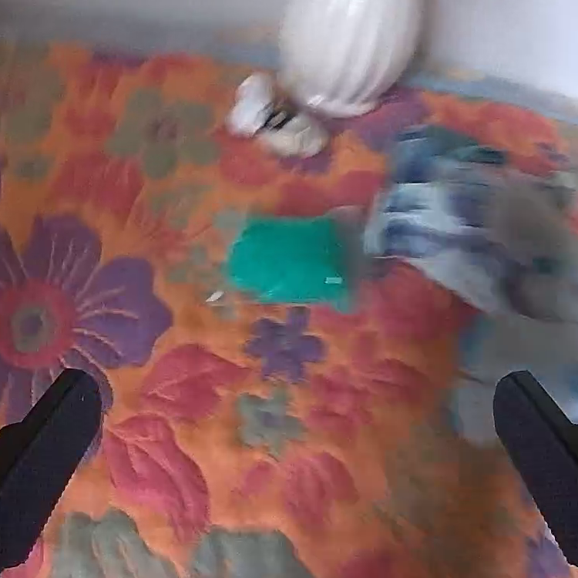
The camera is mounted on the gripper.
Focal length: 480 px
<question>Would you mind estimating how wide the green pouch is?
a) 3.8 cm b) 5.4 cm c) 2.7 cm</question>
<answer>a</answer>
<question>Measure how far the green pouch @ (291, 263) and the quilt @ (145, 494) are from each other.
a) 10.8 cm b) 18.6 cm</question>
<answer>a</answer>
